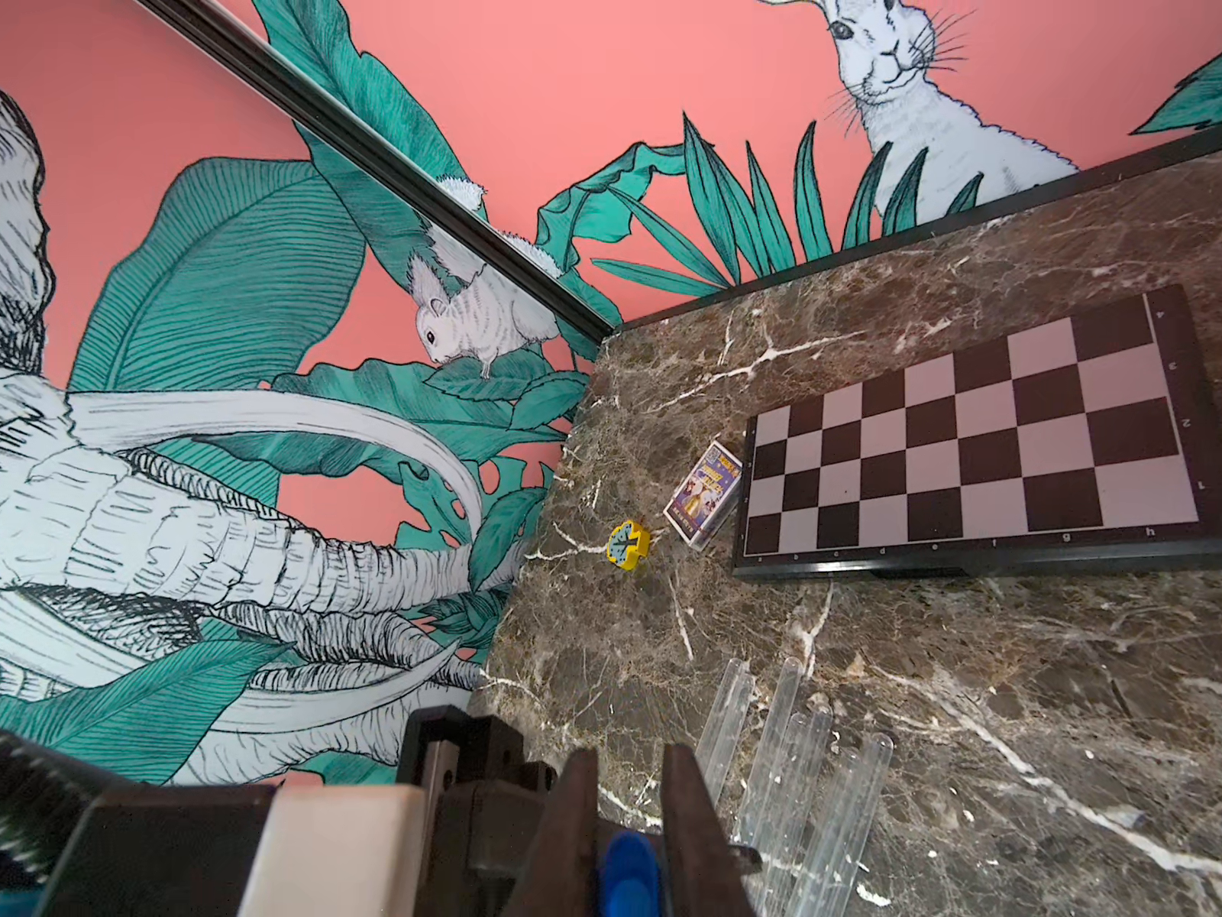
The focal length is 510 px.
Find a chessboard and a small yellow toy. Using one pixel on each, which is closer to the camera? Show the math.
Chessboard: pixel (1035, 453), depth: about 30.0 cm
Small yellow toy: pixel (627, 545), depth: about 56.5 cm
Comparison: 30.0 < 56.5
Closer to the camera: chessboard
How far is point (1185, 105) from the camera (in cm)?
33.7
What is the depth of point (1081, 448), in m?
0.284
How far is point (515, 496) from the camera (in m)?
0.802
